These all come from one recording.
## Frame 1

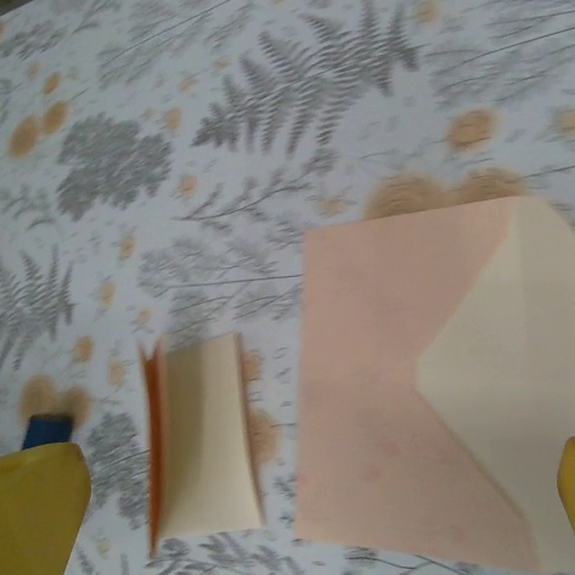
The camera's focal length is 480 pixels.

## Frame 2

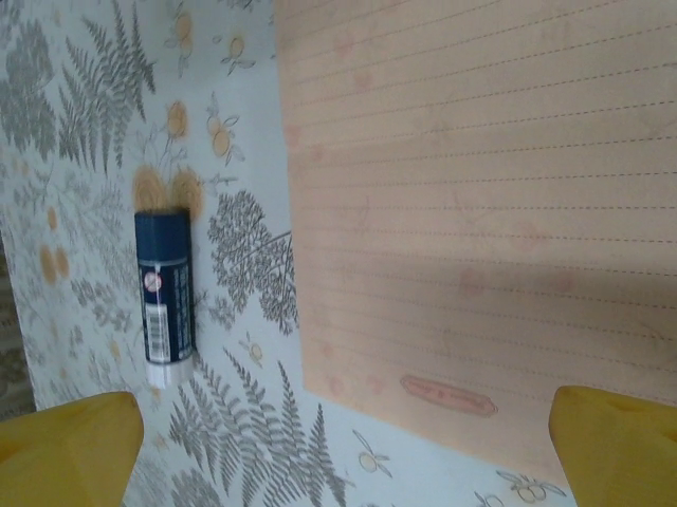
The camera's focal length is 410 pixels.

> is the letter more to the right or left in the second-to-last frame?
left
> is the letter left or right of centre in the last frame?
right
